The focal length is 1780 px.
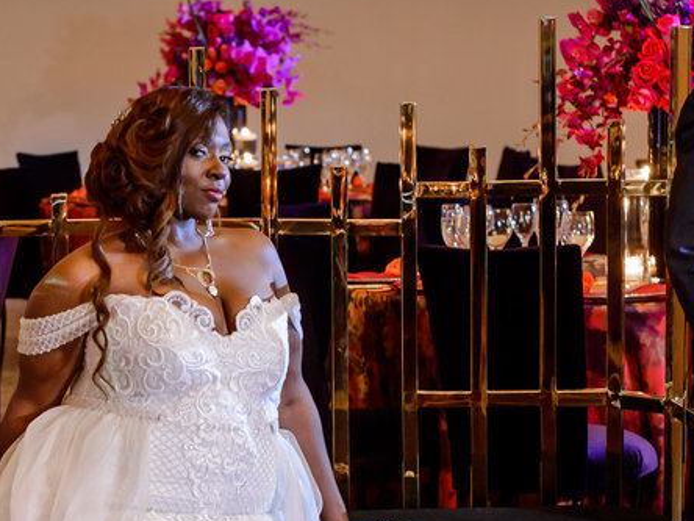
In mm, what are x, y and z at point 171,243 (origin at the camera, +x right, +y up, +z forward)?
(-338, 33, 3420)

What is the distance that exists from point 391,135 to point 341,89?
0.48m

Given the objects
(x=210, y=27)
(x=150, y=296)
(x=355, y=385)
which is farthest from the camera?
(x=210, y=27)

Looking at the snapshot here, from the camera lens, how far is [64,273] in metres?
3.34

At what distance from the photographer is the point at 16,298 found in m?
9.56

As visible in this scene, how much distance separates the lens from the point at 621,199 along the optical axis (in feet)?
12.9

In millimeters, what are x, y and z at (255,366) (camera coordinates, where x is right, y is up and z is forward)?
(-173, -201, 3364)

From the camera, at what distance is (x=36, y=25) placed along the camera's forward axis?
1260 centimetres

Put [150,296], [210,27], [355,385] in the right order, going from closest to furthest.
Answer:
[150,296] < [355,385] < [210,27]

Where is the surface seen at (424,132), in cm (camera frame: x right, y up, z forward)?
(56, 93, 1312)

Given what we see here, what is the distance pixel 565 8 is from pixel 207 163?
9.91 meters

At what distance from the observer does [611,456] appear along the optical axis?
411 cm

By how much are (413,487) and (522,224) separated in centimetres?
169

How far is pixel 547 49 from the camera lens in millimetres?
3953

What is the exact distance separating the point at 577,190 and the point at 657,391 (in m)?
1.14

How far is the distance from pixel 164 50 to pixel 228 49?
0.48 meters

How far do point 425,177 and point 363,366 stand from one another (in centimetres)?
521

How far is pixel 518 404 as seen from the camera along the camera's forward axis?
4.09 m

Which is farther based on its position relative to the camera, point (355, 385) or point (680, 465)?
point (355, 385)

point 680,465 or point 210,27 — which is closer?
point 680,465

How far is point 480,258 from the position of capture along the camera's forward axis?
3.97 meters

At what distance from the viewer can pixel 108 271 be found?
3328mm
